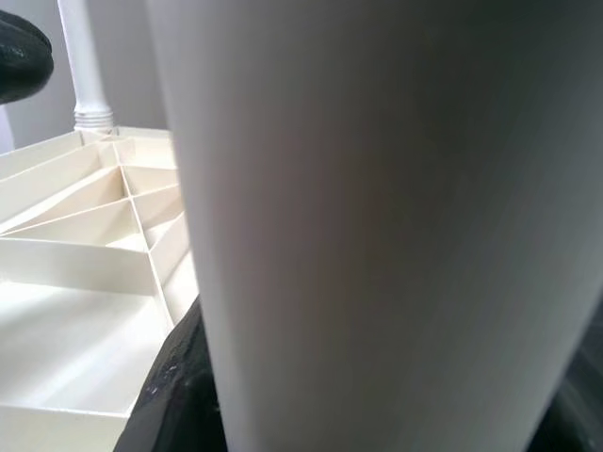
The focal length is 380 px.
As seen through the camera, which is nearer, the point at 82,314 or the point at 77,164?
the point at 82,314

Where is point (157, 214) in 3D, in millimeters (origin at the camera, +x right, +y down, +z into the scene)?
(-140, -7, 368)

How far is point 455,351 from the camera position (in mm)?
54

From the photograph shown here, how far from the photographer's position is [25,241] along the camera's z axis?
0.28m

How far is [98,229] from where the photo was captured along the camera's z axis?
330mm

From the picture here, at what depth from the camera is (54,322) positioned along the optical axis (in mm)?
260

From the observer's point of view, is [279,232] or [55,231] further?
[55,231]

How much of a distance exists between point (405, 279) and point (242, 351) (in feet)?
0.09

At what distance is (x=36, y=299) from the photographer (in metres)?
0.28

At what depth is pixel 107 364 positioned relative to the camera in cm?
23.0

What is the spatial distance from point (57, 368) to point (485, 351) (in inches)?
9.96

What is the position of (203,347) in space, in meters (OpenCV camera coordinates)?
(-0.017, 0.022, 0.066)

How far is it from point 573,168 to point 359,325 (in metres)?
0.03

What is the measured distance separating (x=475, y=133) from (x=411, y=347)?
0.099ft

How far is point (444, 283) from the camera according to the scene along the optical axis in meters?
0.05

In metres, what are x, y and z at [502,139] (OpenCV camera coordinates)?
(0.023, -0.009, 0.043)

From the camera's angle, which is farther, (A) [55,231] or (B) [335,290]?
(A) [55,231]

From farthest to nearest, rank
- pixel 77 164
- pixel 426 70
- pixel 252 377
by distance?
pixel 77 164 > pixel 252 377 > pixel 426 70

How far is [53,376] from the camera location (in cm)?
22.1

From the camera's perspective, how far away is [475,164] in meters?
0.04

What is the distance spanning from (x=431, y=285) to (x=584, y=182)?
0.86 inches

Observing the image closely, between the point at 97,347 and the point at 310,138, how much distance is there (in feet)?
0.83

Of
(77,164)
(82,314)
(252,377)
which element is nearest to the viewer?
(252,377)
